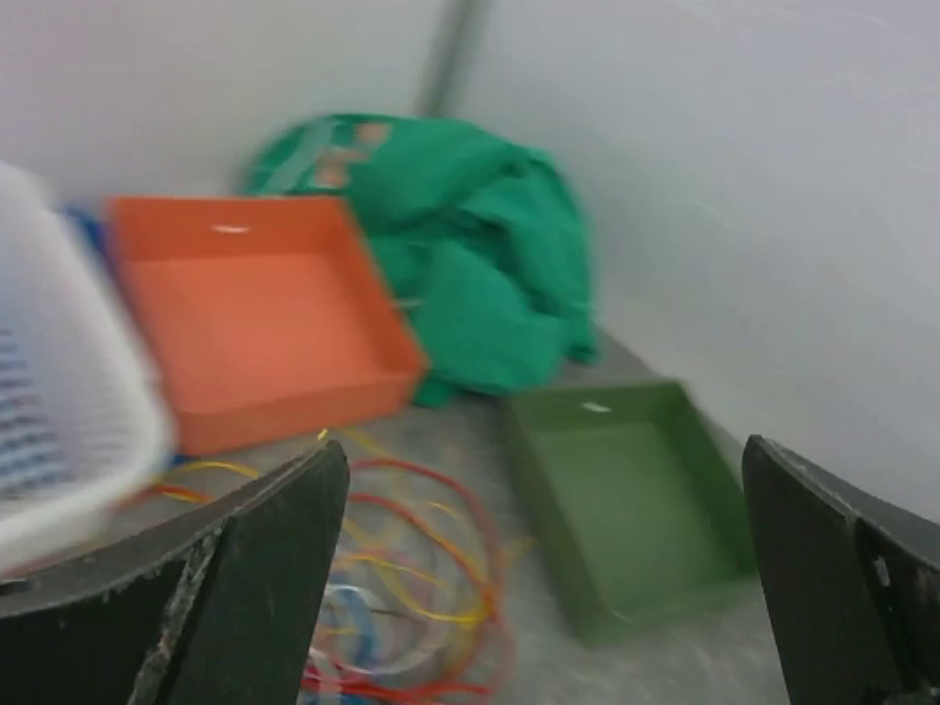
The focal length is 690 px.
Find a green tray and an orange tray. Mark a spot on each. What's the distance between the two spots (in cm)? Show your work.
Green tray: at (629, 488), depth ≈ 62.7 cm
Orange tray: at (260, 299), depth ≈ 59.5 cm
Gap in the image plane ≈ 36.3 cm
Depth gap = 62.7 - 59.5 = 3.2 cm
Total distance = √(gap in the image plane² + depth gap²) = √(36.3² + 3.2²) = 36.4 cm
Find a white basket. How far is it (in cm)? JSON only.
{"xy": [71, 423], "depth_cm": 38.9}
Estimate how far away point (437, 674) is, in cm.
45.0
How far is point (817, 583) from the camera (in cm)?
10.8
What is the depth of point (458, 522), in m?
0.534
